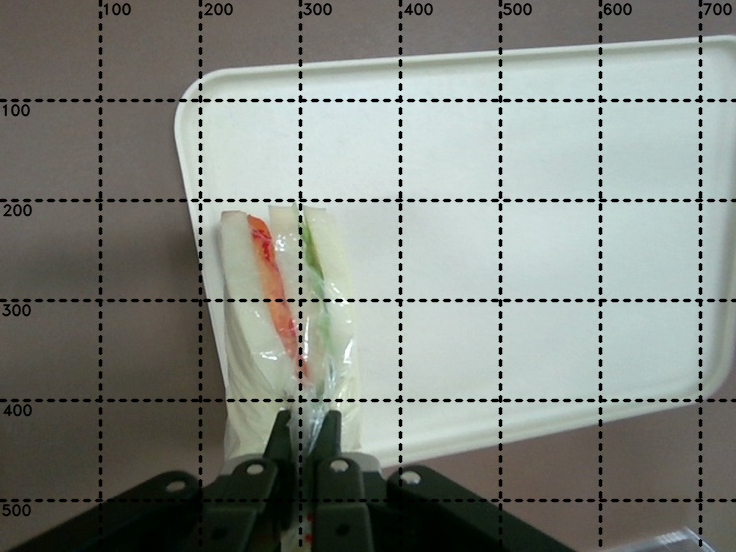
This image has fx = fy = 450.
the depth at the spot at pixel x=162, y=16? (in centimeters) Depth: 24.4 cm.
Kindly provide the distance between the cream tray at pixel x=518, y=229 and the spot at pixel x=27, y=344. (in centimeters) approx 32.3 cm
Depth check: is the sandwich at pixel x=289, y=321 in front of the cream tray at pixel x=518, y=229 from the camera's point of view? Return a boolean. True
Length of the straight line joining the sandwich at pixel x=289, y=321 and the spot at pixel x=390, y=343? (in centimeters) Somewhere around 14.4 cm.
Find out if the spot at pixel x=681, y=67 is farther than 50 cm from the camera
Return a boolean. False
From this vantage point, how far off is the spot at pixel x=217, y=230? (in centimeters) I'd say 27.1 cm.
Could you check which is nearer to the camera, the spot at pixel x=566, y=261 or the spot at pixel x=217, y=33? The spot at pixel x=217, y=33 is closest.
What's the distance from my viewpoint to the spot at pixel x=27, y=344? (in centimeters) 27.1 cm, roughly.
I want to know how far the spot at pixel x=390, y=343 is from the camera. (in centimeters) Somewhere near 30.9 cm.
